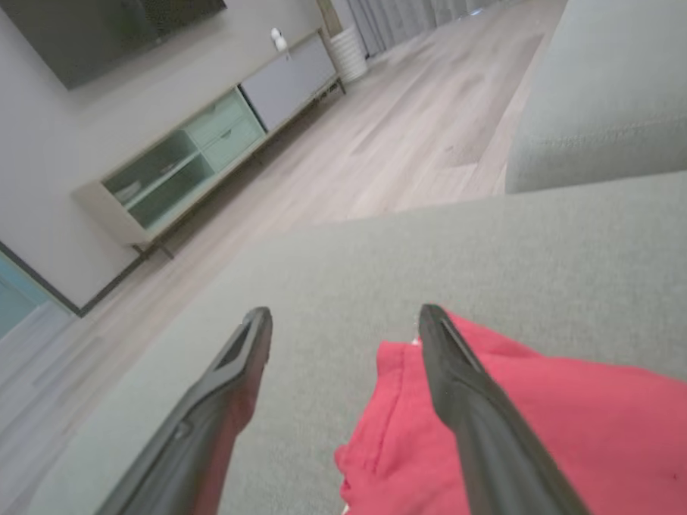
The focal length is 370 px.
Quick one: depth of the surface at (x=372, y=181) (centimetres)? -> 150.5
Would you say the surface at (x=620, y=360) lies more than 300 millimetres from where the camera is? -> No.
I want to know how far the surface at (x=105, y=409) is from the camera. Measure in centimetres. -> 41.7
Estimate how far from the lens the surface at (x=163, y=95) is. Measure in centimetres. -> 218.4
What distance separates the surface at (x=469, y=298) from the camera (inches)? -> 10.3
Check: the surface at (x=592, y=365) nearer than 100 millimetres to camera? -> No.
